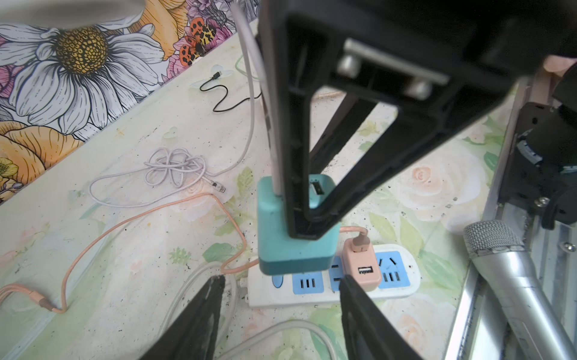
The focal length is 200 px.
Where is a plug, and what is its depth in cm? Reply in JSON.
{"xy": [361, 265], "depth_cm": 18.5}
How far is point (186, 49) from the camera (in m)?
0.604
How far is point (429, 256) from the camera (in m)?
0.250
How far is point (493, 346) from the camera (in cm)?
20.2
